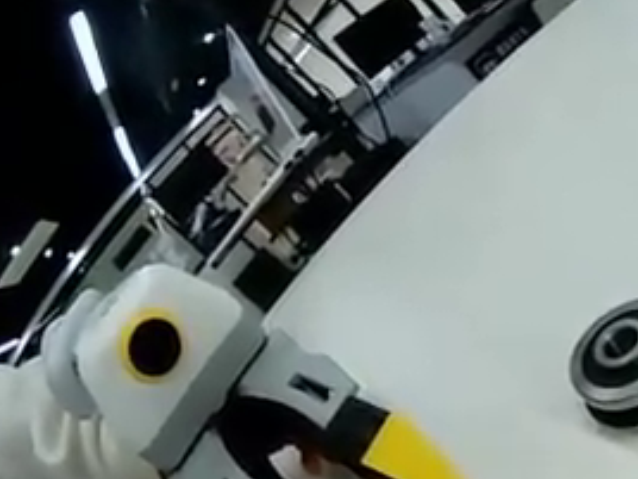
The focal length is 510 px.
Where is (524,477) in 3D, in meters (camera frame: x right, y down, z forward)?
(0.067, 0.080, 0.146)

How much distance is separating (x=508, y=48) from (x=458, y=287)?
84.44 inches

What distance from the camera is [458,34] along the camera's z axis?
2.195 meters

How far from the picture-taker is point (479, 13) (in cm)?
235.9

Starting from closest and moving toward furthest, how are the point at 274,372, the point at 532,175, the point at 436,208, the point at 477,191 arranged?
the point at 274,372 → the point at 532,175 → the point at 477,191 → the point at 436,208

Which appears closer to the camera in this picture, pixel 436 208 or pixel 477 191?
pixel 477 191

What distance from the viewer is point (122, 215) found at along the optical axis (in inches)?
235.04

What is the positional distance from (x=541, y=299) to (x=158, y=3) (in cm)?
65.4

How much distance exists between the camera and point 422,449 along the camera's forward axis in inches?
5.53

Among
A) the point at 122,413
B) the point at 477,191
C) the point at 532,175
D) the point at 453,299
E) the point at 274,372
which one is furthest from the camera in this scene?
the point at 477,191

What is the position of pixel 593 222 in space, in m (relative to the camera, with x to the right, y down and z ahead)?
(0.137, -0.012, 0.228)

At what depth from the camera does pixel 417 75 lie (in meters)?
2.234

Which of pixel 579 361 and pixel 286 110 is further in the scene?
pixel 286 110

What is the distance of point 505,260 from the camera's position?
27.2 cm

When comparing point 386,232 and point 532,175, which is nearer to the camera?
point 532,175

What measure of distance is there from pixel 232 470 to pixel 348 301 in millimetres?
266

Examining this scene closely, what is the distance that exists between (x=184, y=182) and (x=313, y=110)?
3169 millimetres

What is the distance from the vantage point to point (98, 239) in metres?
5.902

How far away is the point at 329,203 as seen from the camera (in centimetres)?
367.0

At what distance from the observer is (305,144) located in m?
0.801

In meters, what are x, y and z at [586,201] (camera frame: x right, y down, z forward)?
(0.145, -0.025, 0.250)

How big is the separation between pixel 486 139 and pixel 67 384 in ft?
1.431

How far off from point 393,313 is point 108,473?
0.216m
